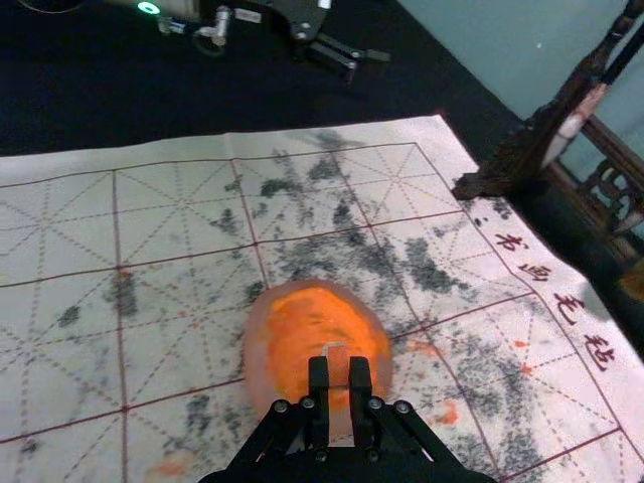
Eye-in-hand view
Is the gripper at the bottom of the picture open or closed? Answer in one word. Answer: Closed
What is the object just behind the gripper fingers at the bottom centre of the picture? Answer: It is a round dish with orange paint in it.
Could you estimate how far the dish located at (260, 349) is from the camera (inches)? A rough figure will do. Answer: 9 inches, roughly.
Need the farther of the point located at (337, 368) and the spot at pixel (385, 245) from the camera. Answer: The spot at pixel (385, 245) lies farther out.
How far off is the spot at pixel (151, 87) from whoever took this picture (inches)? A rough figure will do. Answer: About 16 inches.
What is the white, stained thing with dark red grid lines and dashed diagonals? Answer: A calligraphy practice mat
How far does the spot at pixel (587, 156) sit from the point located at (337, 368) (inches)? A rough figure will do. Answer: Approximately 15 inches.
